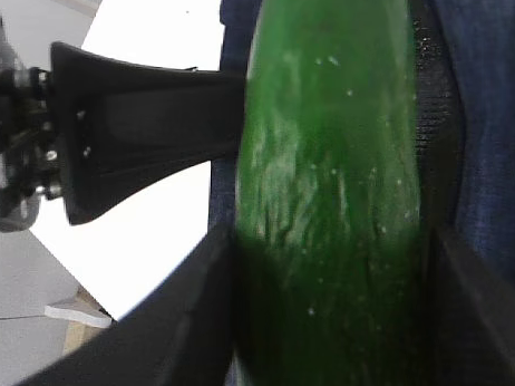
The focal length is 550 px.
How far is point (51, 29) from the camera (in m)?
1.123
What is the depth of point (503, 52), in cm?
16.2
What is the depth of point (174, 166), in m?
0.183
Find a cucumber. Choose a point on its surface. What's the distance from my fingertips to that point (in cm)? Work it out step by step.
Where the fingertips would meet: at (329, 262), depth: about 12.1 cm
Cucumber: at (330, 346), depth: about 9.5 cm
Ahead = object depth - fingertip depth = 9.5 - 12.1 = -2.6 cm
Right of the fingertips: about 0.0 cm
Down from the fingertips: about 0.9 cm
Total distance = sqrt(ahead^2 + right^2 + down^2) = sqrt((-2.6)^2 + 0.0^2 + 0.9^2) = 2.8 cm
